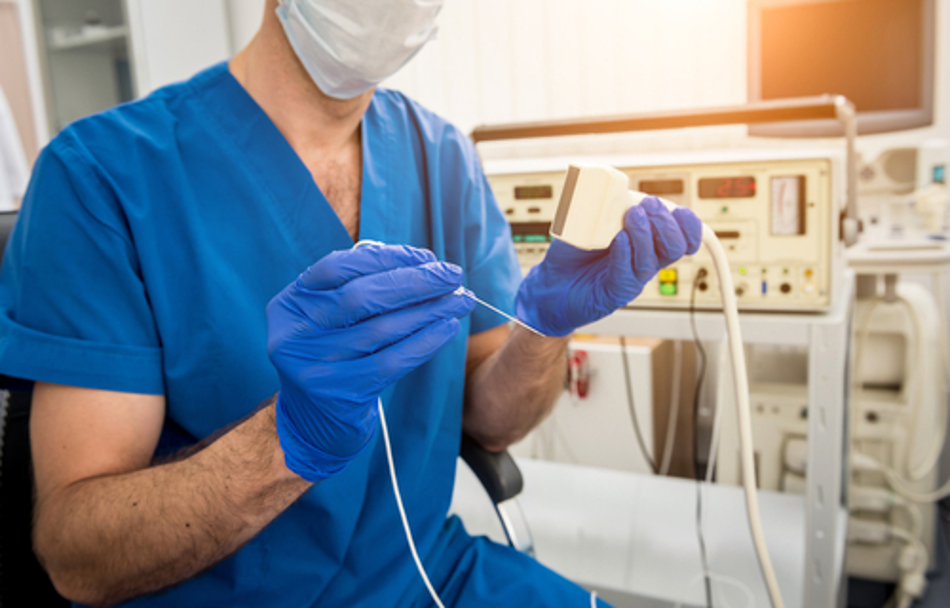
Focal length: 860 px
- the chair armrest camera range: 864 mm
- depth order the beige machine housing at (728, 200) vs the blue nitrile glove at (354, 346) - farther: the beige machine housing
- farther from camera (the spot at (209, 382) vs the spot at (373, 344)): the spot at (209, 382)
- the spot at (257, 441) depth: 644 mm
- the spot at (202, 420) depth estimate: 724 mm
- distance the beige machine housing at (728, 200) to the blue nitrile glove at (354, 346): 589 mm
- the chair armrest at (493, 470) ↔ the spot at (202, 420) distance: 294 mm
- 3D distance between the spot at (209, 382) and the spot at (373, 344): 190 mm
